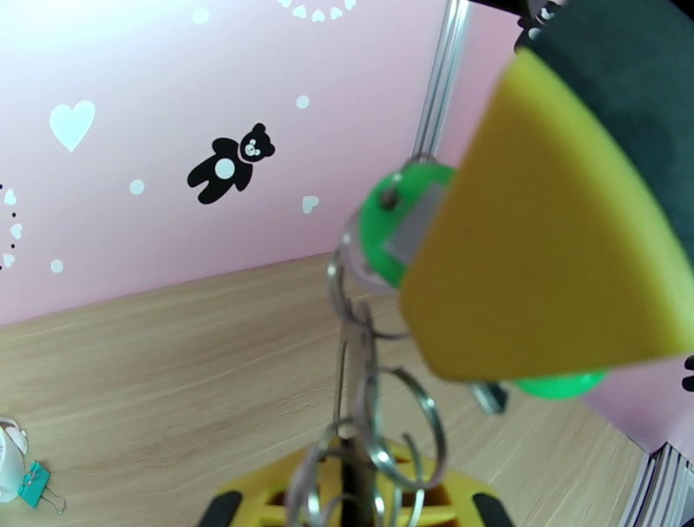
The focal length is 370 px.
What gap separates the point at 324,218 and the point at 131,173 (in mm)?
372

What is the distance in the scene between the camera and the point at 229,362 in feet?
1.40

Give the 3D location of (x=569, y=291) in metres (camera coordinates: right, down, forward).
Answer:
(0.021, 0.002, 0.031)

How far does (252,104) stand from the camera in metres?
0.48

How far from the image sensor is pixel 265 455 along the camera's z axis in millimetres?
326

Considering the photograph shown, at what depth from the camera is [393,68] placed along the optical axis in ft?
1.98

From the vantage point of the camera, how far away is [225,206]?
1.786ft

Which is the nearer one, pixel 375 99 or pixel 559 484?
pixel 559 484

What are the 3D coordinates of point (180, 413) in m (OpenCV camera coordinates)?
(-0.191, 0.154, 0.340)

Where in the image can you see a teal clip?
[34,484]

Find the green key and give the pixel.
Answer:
[385, 229]

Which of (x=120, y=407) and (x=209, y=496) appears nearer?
(x=209, y=496)

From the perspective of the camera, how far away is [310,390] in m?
0.42

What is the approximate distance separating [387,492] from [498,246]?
5.6 centimetres

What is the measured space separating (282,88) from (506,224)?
558 millimetres

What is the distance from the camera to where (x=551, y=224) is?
0.103 feet

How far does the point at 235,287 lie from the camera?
564 millimetres

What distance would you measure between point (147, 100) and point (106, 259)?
0.778 feet

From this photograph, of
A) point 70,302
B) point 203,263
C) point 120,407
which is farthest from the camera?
point 203,263
